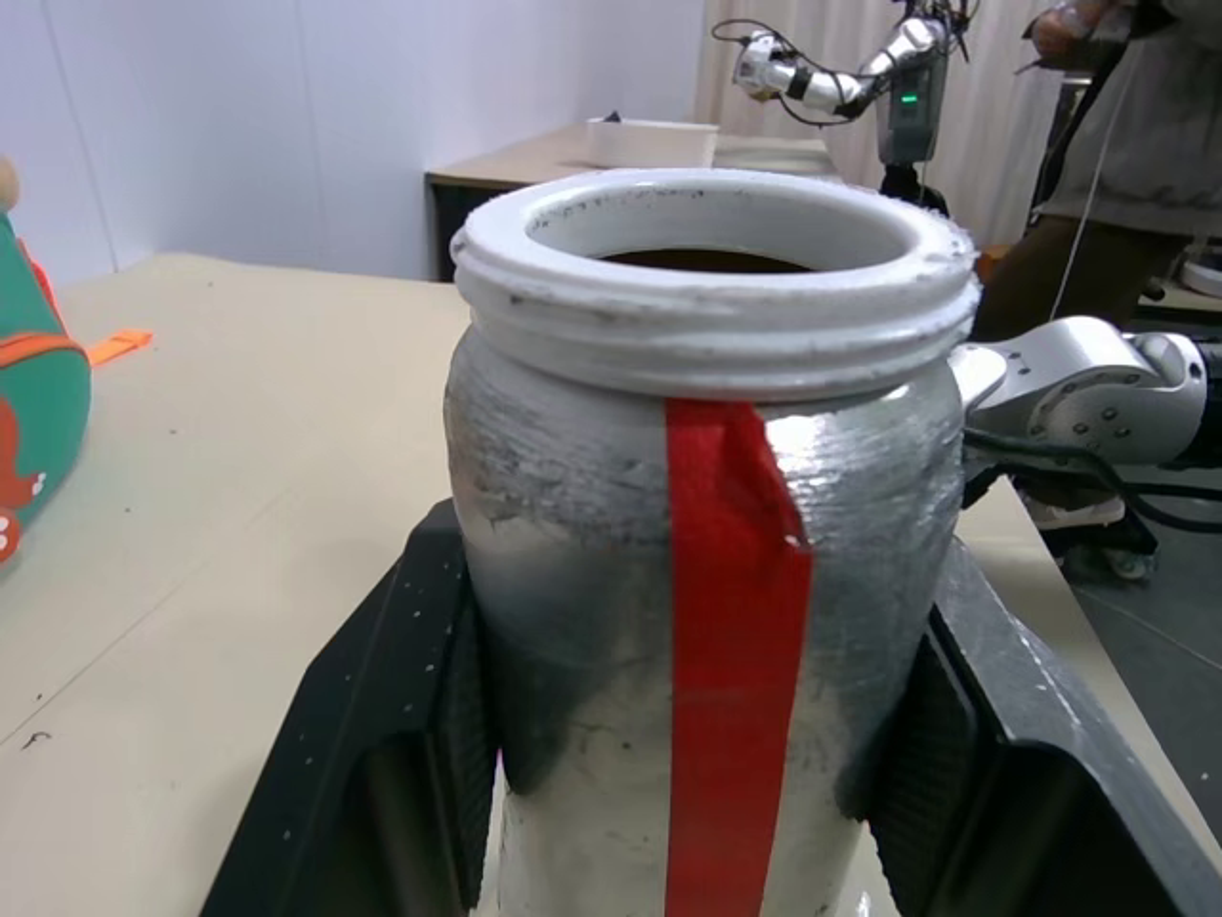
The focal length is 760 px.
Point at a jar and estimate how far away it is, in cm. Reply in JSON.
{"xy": [613, 319], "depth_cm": 5.2}
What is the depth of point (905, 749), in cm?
6.8
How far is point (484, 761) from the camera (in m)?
0.07
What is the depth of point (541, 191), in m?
0.07
